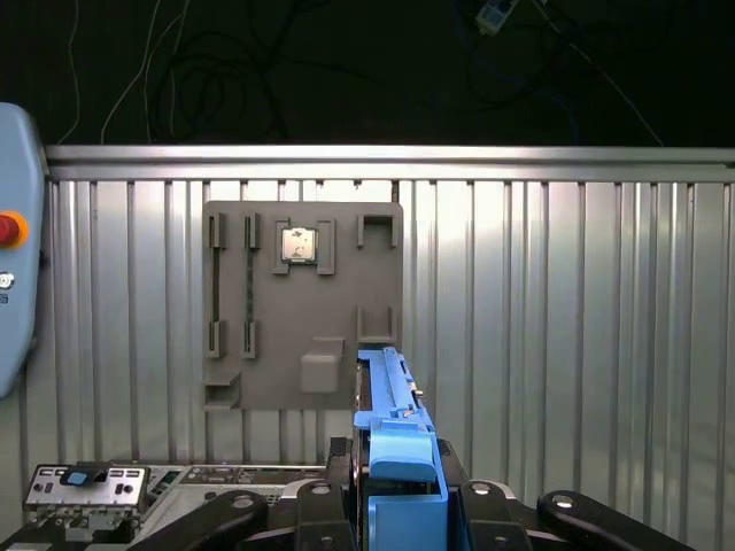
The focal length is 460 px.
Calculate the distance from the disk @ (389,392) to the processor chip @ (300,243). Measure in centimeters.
Somewhere around 30.1 cm.
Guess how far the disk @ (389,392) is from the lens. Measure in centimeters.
Around 17.6 cm.
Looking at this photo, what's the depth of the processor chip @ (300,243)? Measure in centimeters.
Its depth is about 45.6 cm.
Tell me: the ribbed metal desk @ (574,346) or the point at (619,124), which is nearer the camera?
The ribbed metal desk @ (574,346) is closer.
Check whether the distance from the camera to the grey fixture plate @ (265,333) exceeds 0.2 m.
Yes.
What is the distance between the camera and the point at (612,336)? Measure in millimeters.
It's roughly 482 mm from the lens.
